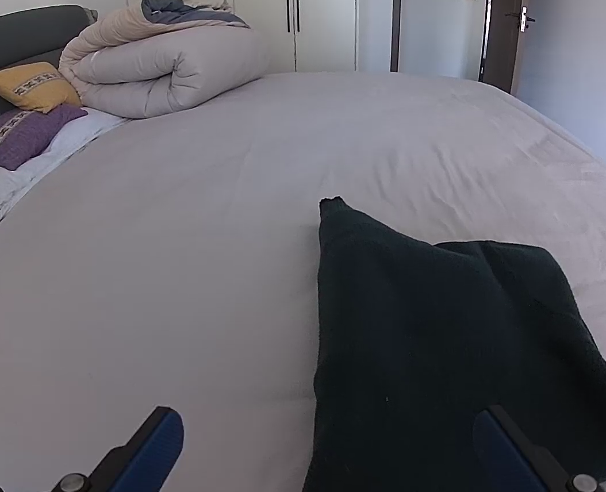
the dark folded garment @ (447, 368) depth ... 22.8 cm
deeper object, the spot at pixel (361, 21) vs the spot at pixel (295, 418) ... The spot at pixel (361, 21)
pixel of the bed ... (188, 275)
sensor-to-spot at pixel (571, 360) distance ... 21.1 cm
rolled duvet position in the image ... (166, 62)
